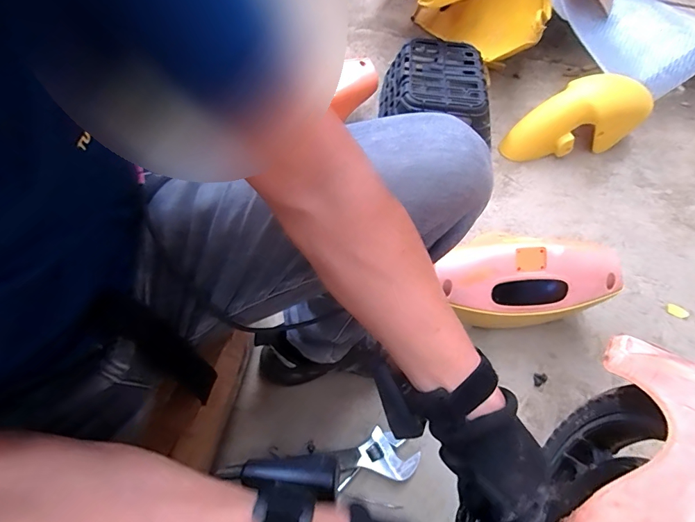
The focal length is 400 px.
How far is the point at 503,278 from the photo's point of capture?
0.61 metres

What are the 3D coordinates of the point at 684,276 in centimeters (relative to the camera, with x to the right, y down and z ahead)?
(65.1, 2.9, 76.1)

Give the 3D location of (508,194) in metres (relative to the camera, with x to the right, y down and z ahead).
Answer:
(0.360, -0.150, 0.881)

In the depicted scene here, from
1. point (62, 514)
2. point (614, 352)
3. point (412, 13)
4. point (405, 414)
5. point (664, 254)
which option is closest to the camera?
point (62, 514)

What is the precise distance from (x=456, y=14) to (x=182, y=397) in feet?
4.16

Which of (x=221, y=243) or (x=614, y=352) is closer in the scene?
(x=221, y=243)

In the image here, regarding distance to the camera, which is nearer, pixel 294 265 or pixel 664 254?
pixel 294 265

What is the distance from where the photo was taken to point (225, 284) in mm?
381

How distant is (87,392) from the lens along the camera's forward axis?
30.9cm

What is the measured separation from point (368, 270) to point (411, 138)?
0.386 feet

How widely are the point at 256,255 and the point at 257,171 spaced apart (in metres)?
0.12

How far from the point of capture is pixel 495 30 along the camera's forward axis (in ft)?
3.39

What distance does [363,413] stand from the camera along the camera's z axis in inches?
25.62

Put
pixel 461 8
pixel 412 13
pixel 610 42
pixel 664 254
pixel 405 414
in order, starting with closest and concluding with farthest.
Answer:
pixel 405 414, pixel 664 254, pixel 610 42, pixel 461 8, pixel 412 13

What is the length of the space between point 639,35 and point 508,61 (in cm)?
32.0

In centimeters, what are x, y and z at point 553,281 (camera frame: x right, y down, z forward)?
(31.7, 3.1, 61.3)

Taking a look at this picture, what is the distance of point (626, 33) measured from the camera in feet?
3.34

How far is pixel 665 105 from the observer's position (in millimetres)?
1025

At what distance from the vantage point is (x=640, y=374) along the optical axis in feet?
1.27

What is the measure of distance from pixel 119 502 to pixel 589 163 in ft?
3.44

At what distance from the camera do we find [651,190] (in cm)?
87.9

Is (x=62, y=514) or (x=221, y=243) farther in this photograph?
(x=221, y=243)

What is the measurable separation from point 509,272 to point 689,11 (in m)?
1.07
